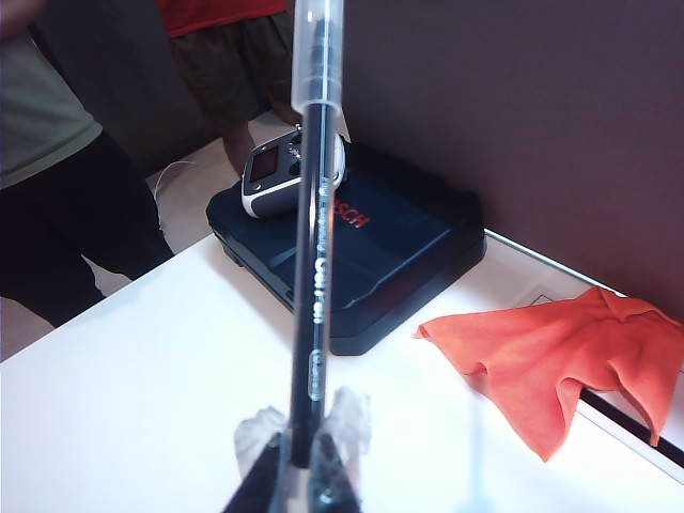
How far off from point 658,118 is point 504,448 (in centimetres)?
32.9

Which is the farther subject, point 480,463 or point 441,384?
point 441,384

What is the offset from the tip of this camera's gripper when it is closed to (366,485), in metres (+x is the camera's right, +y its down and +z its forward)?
(0.027, 0.194, 0.393)

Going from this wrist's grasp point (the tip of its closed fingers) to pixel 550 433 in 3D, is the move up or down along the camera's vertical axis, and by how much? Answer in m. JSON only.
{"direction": "down", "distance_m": 0.138}

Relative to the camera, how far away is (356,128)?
0.805 meters

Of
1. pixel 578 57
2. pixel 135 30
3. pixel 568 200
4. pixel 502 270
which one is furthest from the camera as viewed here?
pixel 135 30

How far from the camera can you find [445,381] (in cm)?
55.3

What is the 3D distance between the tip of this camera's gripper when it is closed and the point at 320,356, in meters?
0.018

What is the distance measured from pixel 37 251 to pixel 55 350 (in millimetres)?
438

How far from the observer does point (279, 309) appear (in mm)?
699

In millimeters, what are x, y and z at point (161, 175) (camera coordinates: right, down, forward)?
(-1088, -462, 2850)

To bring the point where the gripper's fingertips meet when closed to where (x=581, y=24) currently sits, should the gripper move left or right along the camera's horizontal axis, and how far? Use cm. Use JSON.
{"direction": "right", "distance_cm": 19.7}

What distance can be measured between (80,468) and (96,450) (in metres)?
0.025

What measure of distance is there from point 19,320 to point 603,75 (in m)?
2.372

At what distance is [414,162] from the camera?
0.725 meters

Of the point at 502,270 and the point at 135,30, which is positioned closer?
the point at 502,270

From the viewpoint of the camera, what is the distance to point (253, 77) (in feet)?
5.104

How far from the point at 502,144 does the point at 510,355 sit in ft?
0.769

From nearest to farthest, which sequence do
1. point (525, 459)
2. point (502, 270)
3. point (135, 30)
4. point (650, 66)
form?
point (650, 66), point (525, 459), point (502, 270), point (135, 30)

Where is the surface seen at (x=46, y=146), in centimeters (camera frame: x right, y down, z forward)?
(-62.3, -22.3, 100.8)

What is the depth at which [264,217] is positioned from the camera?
2.309 ft

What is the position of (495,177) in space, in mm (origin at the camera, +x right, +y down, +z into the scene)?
(182, -95, 602)

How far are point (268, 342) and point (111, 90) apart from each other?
2.381 metres

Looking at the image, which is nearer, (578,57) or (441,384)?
(578,57)

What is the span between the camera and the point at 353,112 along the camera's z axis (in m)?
0.778

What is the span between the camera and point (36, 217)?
41.93 inches

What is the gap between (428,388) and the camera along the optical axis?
0.551 meters
